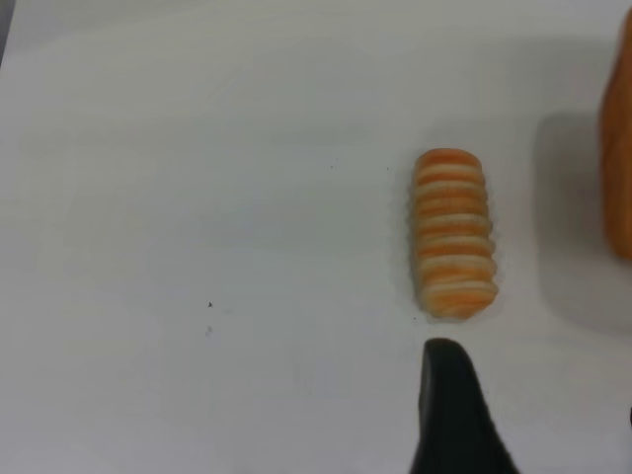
Prompt: Determine the physical width of the bread located at (452,246). Reply in plain English.
Response: I'd put it at 6.0 cm.

Prompt: Where along the depth axis is the bread located at (452,246), counting from the camera? Reply in plain English.
Response: The depth is 47.0 cm.

Prompt: Could you tell me how long the bread located at (452,246) is in the real world? Reply in plain English.
Response: 14.2 cm end to end.

